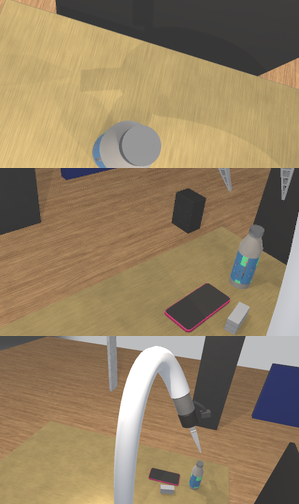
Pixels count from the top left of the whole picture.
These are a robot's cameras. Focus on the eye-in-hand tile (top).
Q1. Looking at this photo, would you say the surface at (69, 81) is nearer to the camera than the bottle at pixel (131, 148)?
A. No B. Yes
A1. A.

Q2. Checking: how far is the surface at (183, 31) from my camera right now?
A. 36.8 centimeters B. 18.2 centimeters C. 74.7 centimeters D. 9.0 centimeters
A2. C.

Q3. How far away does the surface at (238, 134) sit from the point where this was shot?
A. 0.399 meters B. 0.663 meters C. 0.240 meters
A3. A.

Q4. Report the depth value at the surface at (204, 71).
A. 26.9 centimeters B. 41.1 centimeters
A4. B.

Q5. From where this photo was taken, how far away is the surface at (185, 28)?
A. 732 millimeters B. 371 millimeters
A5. A.

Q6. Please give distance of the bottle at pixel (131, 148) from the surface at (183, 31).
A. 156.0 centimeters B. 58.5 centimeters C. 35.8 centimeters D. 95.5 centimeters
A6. B.

